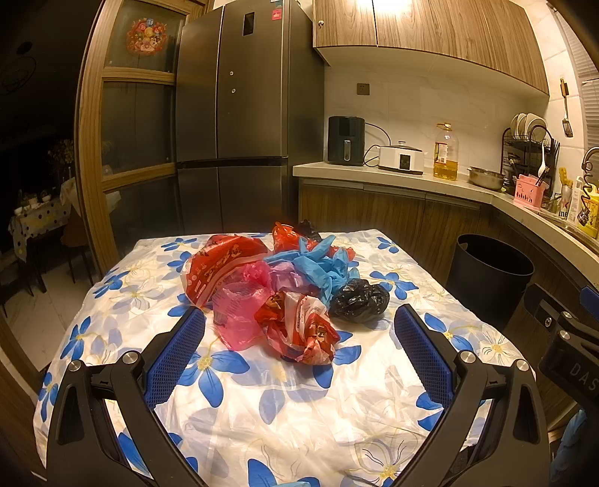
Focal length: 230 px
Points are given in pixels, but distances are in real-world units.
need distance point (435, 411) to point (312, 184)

103.2 cm

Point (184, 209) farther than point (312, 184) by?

19.7 cm

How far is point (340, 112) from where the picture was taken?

137.7 cm

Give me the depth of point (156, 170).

111.2 cm

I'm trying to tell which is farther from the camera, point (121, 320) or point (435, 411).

Point (121, 320)

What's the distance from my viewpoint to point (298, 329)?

24.5 cm

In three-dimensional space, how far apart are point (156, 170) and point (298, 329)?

130.6 cm

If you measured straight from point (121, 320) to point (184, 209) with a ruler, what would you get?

114.9 cm

